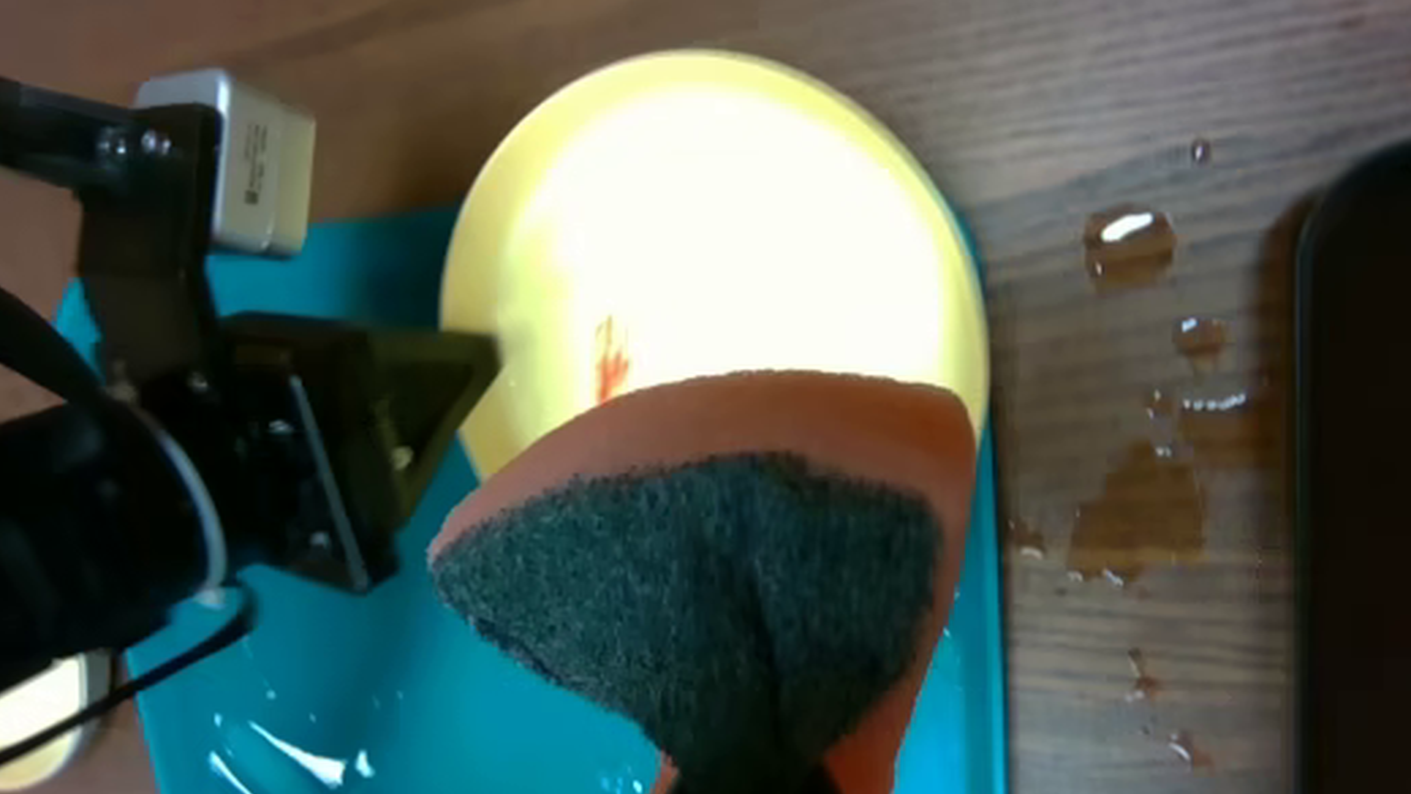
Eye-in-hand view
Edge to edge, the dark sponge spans 3.4 cm.
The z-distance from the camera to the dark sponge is 8.2 cm.
